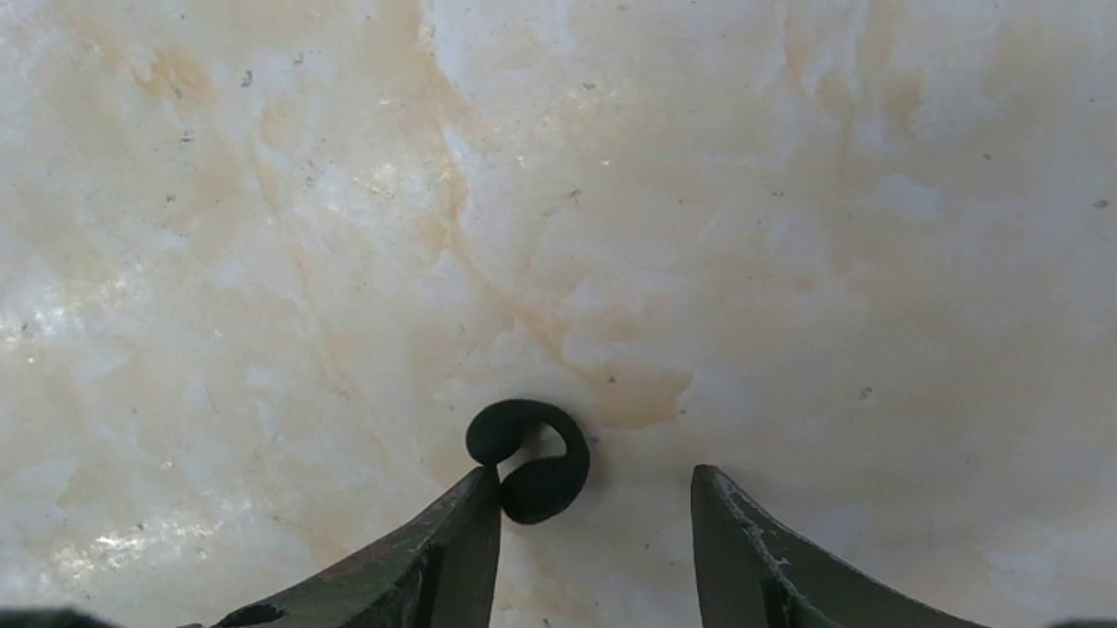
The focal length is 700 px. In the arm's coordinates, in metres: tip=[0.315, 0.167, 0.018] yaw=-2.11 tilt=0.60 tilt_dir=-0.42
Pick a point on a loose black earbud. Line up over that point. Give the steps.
Loose black earbud: at (531, 458)
Where the gripper would land: (597, 474)
Offset right in the picture ≈ -0.015 m
Offset up in the picture ≈ 0.004 m
Picture right, in the arm's axes = (cos(yaw), sin(yaw)) = (cos(-2.11), sin(-2.11)) = (-0.513, -0.858)
Picture up, in the arm's axes = (-sin(yaw), cos(yaw)) = (0.858, -0.513)
Move = offset right · picture right + offset up · picture up = -0.015 · (-0.513, -0.858) + 0.004 · (0.858, -0.513) = (0.011, 0.011) m
New position = tip + move = (0.315, 0.167) + (0.011, 0.011) = (0.326, 0.178) m
Distance to move = √(0.011² + 0.011²) = 0.016 m
Lined up before the move (within 0.02 m)? 0.016 < 0.02, so yes
